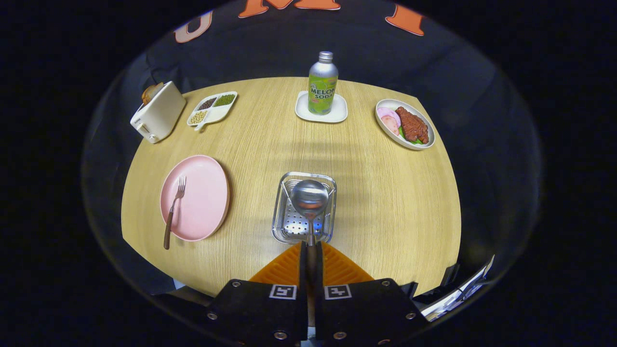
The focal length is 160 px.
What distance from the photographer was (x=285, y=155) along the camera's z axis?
322 mm

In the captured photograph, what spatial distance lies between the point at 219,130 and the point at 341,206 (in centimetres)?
36.9

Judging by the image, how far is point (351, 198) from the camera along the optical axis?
28.9cm

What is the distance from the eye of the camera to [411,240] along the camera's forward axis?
25.6cm

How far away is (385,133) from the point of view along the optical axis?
35.5 cm

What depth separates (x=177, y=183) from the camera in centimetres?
27.4

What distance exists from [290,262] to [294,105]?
416 mm

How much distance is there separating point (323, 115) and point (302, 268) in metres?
0.376

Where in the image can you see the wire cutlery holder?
[296, 225]

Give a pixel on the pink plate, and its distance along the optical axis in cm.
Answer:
[195,197], 27.3 cm

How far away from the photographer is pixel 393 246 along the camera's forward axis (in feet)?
0.827

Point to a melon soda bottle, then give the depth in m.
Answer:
(322, 83), 0.258 m

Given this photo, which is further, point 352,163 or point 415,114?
point 415,114

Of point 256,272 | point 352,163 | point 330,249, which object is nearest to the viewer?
point 330,249

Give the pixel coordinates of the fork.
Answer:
(169, 226)

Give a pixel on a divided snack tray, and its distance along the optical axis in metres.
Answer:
[212,109], 0.359 metres

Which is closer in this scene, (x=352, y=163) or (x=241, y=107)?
(x=352, y=163)

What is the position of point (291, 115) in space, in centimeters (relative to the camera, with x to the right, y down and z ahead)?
(-5.3, -18.9, 37.0)

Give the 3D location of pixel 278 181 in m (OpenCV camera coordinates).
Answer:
(-0.065, 0.004, 0.300)

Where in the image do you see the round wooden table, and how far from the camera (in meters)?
(385, 193), 0.296 meters

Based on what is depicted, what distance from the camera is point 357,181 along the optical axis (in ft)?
0.997

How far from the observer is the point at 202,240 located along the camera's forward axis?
0.246 metres

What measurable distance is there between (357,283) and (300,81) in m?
0.589
